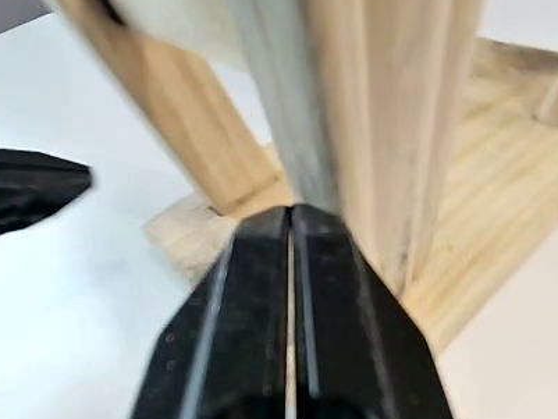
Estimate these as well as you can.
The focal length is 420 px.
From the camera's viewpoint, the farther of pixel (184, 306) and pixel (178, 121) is pixel (178, 121).
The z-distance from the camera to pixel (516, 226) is 18.6cm.
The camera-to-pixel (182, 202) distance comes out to 24.2cm.
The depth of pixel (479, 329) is 16.2cm.
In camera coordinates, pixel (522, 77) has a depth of 25.4cm.
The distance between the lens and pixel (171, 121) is 18.2cm.
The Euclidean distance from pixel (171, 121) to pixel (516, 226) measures 15.7cm.
